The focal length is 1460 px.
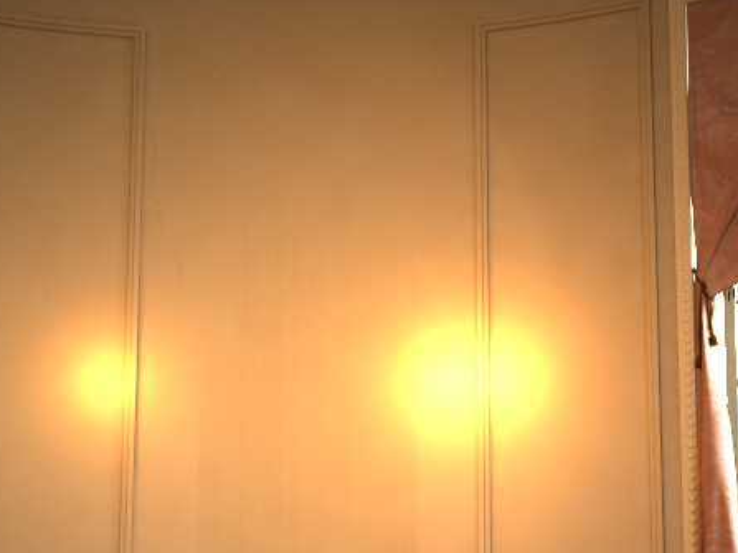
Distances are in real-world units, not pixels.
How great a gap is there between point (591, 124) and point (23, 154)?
7.25ft

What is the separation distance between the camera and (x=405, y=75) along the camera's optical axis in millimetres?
6000

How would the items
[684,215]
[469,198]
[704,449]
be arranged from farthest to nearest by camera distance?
[469,198] → [684,215] → [704,449]

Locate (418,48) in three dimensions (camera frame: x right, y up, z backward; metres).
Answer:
(0.20, 0.90, -6.02)

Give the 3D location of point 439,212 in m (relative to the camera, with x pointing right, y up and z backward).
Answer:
(0.28, 0.25, -5.82)

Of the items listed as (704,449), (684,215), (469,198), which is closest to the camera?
(704,449)

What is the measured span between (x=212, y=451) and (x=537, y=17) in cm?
212

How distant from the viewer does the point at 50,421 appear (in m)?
5.60

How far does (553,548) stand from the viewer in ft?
17.5

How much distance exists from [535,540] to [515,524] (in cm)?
10

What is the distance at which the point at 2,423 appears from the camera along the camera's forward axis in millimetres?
5557

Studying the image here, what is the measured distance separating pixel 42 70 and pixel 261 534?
2030 millimetres

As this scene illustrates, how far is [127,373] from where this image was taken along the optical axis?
569 centimetres

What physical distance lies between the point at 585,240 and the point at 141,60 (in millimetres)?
1918

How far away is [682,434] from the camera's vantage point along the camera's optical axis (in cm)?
525

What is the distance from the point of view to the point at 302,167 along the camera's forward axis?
19.5 ft

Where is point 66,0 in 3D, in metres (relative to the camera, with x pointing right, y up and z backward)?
(-1.20, 1.09, -6.05)

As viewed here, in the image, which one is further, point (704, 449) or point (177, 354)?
point (177, 354)

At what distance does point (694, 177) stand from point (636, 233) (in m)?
0.29

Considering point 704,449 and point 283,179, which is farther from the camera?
point 283,179

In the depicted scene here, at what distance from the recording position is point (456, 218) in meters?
5.80

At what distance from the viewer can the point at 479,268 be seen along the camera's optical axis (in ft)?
18.7

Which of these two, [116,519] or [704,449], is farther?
[116,519]
